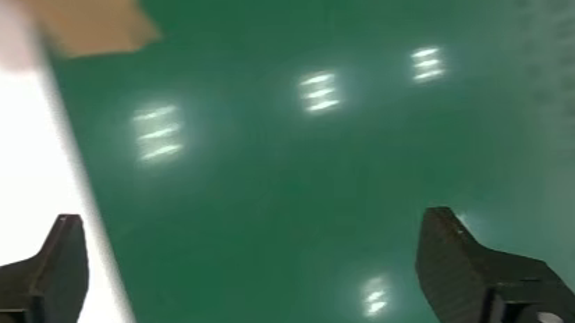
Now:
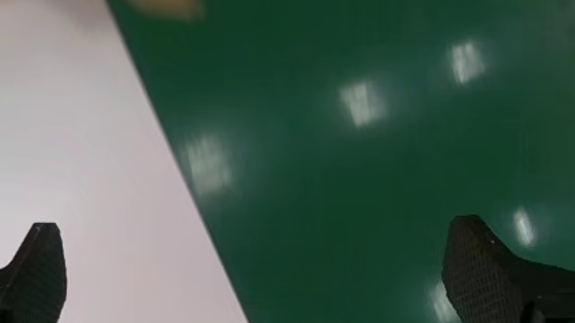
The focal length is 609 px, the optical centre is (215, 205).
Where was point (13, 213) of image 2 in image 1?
out of view
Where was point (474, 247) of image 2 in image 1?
on the gripper
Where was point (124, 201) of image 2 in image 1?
out of view
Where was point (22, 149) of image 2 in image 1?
out of view
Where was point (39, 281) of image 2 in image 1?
on the gripper
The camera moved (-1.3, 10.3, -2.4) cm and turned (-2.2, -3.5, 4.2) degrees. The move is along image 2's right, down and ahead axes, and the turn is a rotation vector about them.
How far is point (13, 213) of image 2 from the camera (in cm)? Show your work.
In image 1: out of view, so can't triangulate
Depth by eye ~ 31.7 cm
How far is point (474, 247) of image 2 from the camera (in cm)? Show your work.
In image 1: it moves with the camera, so can't triangulate
Depth by eye ~ 13.5 cm
